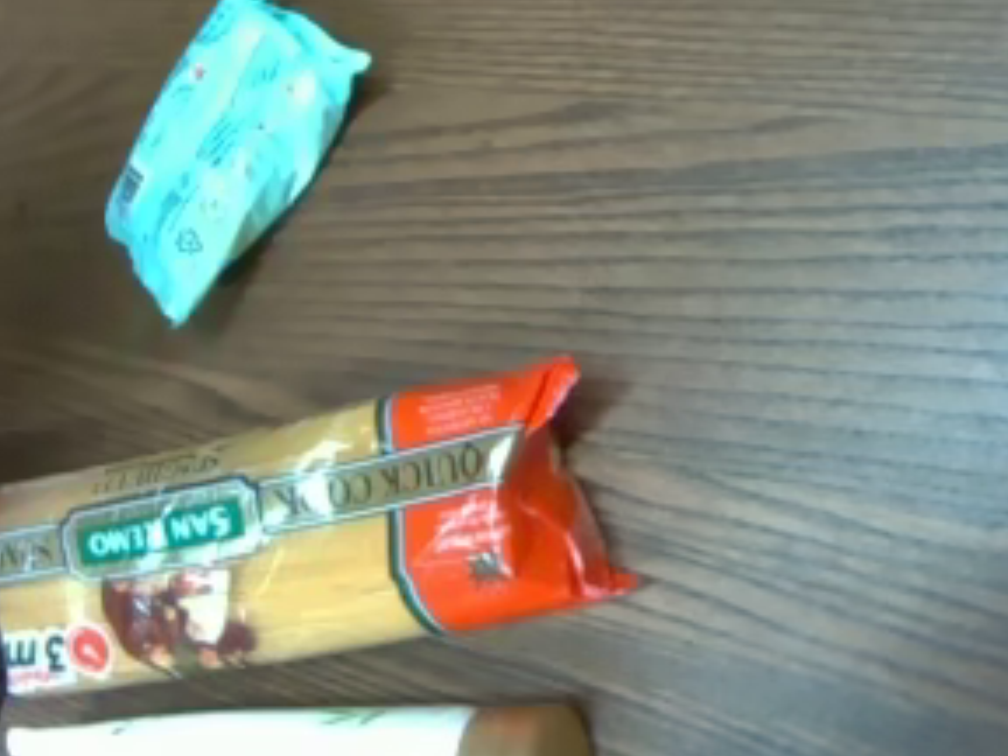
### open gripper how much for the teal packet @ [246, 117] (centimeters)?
7.0

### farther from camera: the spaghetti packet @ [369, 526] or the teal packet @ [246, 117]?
teal packet

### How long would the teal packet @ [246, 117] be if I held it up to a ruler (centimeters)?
12.2

